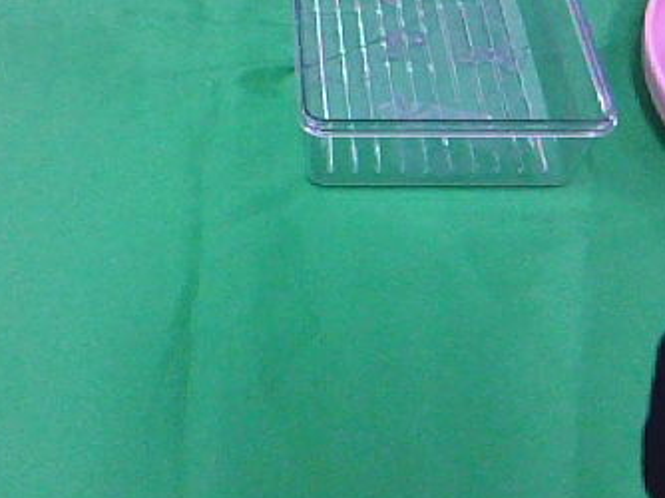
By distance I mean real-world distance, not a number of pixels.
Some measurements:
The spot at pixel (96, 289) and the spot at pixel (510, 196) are 189 millimeters apart.
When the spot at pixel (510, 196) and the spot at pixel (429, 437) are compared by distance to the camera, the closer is the spot at pixel (429, 437).
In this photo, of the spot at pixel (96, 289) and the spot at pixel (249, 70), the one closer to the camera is the spot at pixel (96, 289).
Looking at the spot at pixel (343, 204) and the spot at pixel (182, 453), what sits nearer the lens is the spot at pixel (182, 453).
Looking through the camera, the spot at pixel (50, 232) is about 420 millimeters away.
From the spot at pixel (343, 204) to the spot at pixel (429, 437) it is 111 millimeters.
